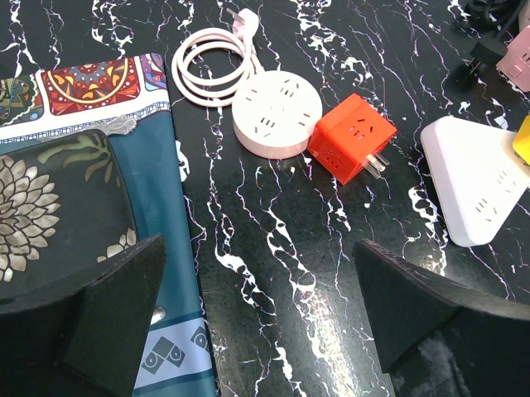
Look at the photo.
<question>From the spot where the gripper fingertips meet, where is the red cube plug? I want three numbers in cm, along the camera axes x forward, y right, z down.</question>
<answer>(16.3, 8.4, -8.3)</answer>
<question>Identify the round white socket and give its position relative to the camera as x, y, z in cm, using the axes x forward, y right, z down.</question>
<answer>(35.6, 1.2, -10.4)</answer>
